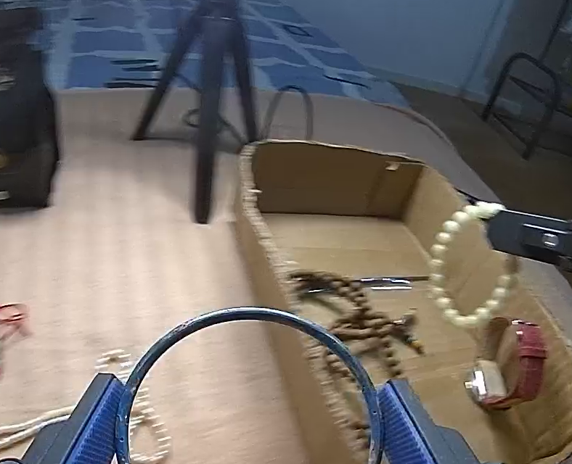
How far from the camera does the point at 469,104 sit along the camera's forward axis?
198.2 centimetres

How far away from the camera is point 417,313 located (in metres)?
0.305

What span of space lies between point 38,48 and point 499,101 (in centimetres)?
229.0

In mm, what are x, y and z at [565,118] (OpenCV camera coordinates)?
(1542, -647, 2056)

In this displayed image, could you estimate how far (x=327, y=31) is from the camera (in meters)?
1.665

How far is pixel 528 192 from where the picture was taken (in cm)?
139.6

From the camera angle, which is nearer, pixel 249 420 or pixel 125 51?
pixel 249 420

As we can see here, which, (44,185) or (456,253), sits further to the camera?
(456,253)

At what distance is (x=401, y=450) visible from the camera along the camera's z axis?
0.094 meters

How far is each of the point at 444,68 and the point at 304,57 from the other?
1432 millimetres

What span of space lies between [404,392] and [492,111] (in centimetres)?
219.7

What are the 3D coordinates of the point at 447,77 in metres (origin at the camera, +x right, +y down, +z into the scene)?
(0.781, -0.745, 1.966)

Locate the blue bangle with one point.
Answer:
(250, 310)

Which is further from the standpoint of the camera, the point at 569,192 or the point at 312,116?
the point at 569,192

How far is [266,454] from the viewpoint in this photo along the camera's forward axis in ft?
0.674

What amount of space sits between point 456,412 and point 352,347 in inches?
3.11

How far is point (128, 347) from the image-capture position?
233 millimetres

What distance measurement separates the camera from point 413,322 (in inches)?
11.73
